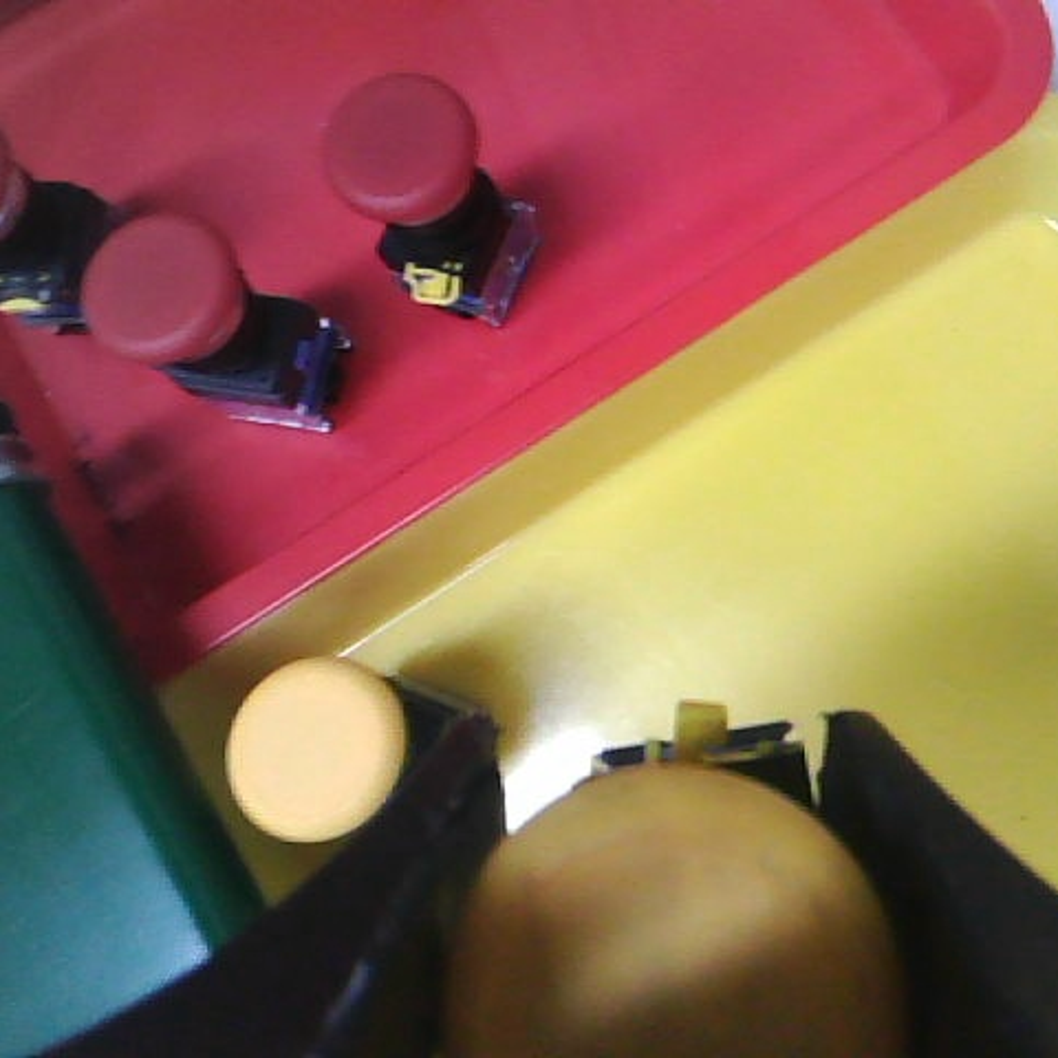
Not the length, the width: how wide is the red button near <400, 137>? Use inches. 1.4
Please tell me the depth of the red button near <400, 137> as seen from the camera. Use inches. 10.3
